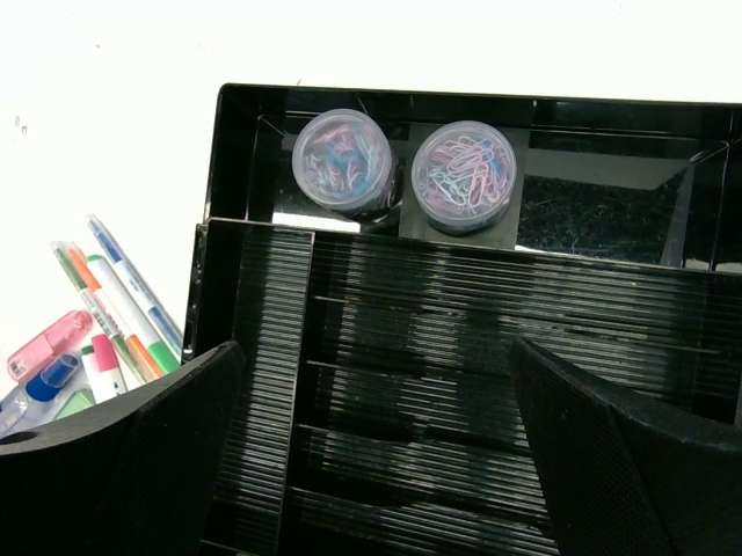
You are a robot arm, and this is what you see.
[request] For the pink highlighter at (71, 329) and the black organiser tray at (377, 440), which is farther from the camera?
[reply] the pink highlighter
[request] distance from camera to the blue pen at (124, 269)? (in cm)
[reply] 36.7 cm
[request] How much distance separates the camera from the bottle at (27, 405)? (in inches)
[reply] 14.3 in
